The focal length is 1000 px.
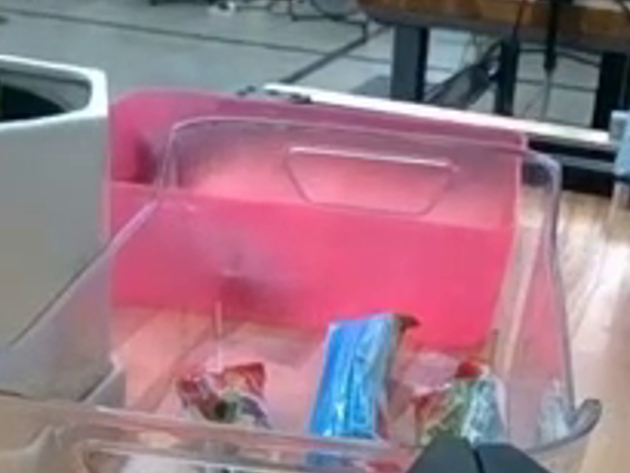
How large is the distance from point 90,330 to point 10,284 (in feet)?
0.157

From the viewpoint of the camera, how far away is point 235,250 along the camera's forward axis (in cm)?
48.7

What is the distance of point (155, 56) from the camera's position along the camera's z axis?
3.635 meters

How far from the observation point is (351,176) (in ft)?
1.814

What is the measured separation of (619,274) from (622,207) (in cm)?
13.0

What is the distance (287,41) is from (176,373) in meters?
3.652

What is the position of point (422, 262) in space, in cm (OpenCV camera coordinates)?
(5.1, 1.3, 46.2)

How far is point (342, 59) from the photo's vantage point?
3723mm

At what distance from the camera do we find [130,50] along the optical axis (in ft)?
12.225

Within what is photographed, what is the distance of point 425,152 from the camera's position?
546 mm

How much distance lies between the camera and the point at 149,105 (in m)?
0.545

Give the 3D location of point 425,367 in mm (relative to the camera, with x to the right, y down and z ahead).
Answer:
(50, 59, 442)

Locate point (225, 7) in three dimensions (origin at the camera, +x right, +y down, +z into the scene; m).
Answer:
(-0.382, -1.006, 4.566)

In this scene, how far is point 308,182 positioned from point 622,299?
0.189 m

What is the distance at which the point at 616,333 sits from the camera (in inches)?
20.34

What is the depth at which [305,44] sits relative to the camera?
397.2 centimetres
